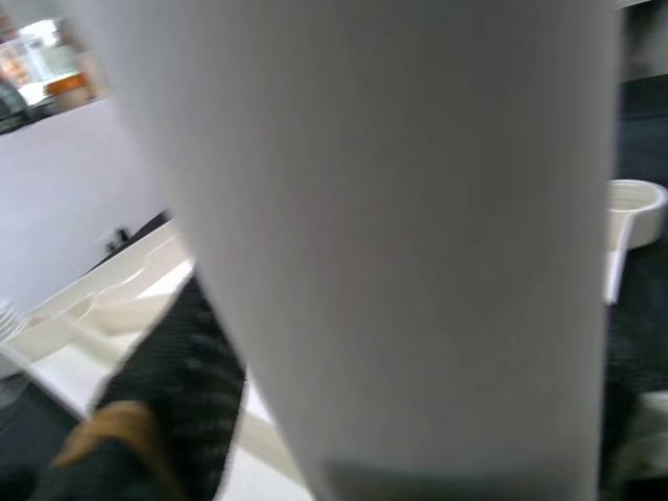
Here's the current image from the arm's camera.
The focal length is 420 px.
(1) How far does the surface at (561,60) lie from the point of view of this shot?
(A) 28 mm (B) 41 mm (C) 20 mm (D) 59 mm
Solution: (B)
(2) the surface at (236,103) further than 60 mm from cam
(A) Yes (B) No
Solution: (B)
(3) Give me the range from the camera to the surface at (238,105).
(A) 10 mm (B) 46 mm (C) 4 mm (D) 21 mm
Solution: (B)
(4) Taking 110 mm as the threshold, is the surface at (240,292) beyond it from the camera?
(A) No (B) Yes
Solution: (A)
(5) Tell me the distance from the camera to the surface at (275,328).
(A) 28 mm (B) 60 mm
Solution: (B)
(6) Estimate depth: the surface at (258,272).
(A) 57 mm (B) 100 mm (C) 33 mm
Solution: (A)
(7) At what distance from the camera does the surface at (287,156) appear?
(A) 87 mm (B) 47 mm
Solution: (B)
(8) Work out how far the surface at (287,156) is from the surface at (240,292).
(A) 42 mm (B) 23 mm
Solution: (B)
